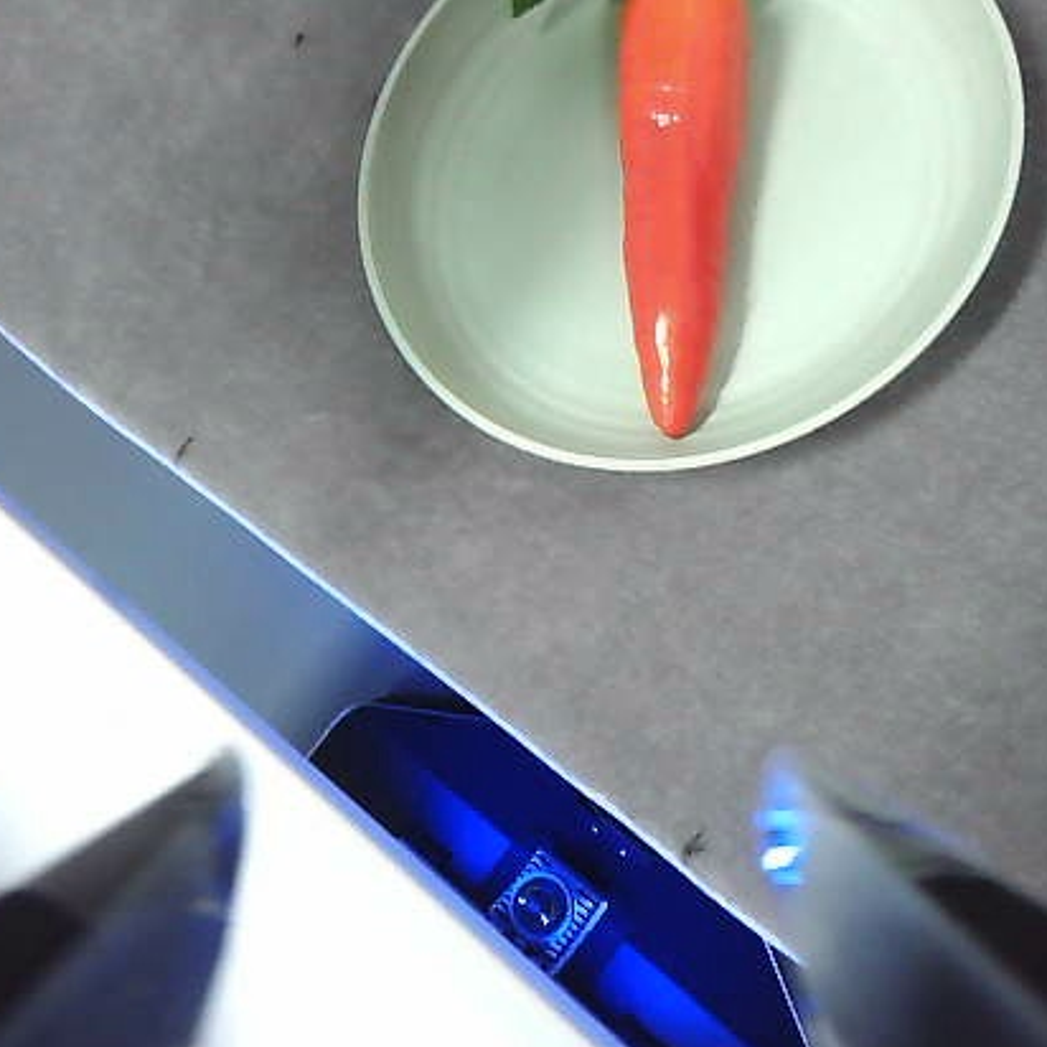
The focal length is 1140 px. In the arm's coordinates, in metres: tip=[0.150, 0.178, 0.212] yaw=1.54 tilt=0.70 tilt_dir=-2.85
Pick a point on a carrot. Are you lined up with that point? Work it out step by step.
Carrot: at (682, 52)
Where the gripper would land if lowered straight down: (690, 855)
Error right in the image ≈ 0.010 m
Error up in the image ≈ 0.222 m
Image right, in the arm's axes = (cos(yaw), sin(yaw)) = (cos(1.54), sin(1.54)) = (0.031, 1.000)
Image up, in the arm's axes = (-sin(yaw), cos(yaw)) = (-1.000, 0.031)
Move = error right · image right + error up · image up = 0.010 · (0.031, 1.000) + 0.222 · (-1.000, 0.031) = (-0.222, 0.017) m
Goal = tip + move = (0.150, 0.178) + (-0.222, 0.017) = (-0.072, 0.195) m
Length of the move = √((-0.222)² + 0.017²) = 0.223 m
Lined up (within 0.02 m)? 0.223 ≥ 0.02, so no
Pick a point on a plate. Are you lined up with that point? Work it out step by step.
Plate: at (885, 95)
Where the gripper would land if lowered straight down: (690, 855)
Error right in the image ≈ 0.068 m
Error up in the image ≈ 0.223 m
Image right, in the arm's axes = (cos(yaw), sin(yaw)) = (cos(1.54), sin(1.54)) = (0.031, 1.000)
Image up, in the arm's axes = (-sin(yaw), cos(yaw)) = (-1.000, 0.031)
Move = error right · image right + error up · image up = 0.068 · (0.031, 1.000) + 0.223 · (-1.000, 0.031) = (-0.221, 0.075) m
Goal = tip + move = (0.150, 0.178) + (-0.221, 0.075) = (-0.071, 0.253) m
Length of the move = √((-0.221)² + 0.075²) = 0.233 m
Lined up (within 0.02 m)? 0.233 ≥ 0.02, so no
